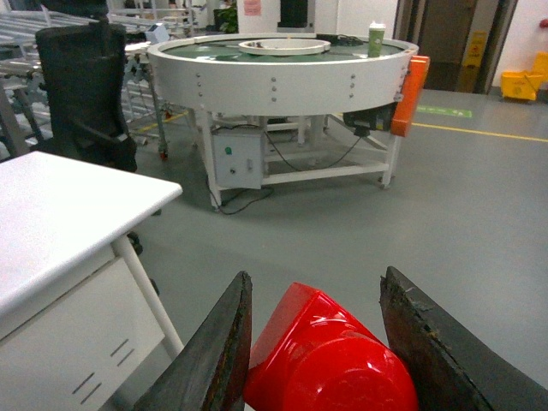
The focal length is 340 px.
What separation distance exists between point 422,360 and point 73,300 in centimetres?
75.8

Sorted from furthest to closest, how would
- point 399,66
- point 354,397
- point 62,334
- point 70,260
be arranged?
1. point 399,66
2. point 62,334
3. point 70,260
4. point 354,397

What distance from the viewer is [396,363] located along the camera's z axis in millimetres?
67

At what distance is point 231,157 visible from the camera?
1.86 metres

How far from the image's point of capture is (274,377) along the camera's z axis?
67mm

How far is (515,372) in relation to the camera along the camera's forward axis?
0.210ft

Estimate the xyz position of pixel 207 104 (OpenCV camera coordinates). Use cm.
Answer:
(-35.0, -54.2, 169.4)

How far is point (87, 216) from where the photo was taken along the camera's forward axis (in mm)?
619

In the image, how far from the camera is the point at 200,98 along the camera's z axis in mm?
1691

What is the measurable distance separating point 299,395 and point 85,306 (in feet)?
2.53

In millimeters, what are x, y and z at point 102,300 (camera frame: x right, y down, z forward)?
(-378, 185, 738)

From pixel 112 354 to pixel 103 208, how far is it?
13.79 inches

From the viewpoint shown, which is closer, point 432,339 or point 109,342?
point 432,339

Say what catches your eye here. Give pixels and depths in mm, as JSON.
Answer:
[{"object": "red block", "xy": [330, 360], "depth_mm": 68}]

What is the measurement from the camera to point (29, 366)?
2.032 feet

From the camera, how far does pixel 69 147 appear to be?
1.39 metres

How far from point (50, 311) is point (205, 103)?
128.8 cm
